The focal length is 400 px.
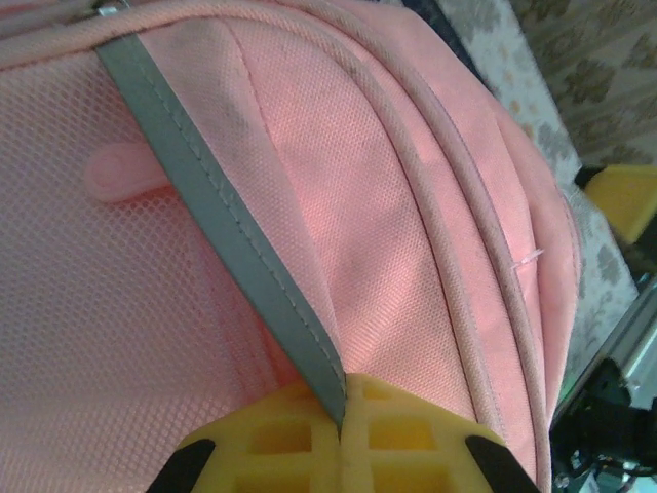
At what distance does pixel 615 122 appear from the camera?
597 millimetres

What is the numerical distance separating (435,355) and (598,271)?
0.565m

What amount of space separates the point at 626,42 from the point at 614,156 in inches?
6.36

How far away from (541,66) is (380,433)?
735 millimetres

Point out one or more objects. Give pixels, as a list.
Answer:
- pink fabric (411, 227)
- grey strip (227, 216)

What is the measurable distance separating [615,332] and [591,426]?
16.5 cm

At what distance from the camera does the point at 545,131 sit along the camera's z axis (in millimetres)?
559

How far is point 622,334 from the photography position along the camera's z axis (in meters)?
0.571

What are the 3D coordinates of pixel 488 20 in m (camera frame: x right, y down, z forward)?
(0.212, -0.308, 0.537)

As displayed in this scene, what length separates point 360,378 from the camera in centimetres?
8.6

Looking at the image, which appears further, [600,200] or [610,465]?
[610,465]

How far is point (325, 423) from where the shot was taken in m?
0.068

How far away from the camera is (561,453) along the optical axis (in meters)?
0.462

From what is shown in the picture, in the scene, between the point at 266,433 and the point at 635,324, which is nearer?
the point at 266,433

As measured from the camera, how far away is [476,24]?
52.4 cm

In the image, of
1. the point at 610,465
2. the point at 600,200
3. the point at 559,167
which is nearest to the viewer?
the point at 600,200

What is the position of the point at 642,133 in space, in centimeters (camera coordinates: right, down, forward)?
(45.4, -16.7, 57.9)

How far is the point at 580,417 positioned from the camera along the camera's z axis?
18.92 inches
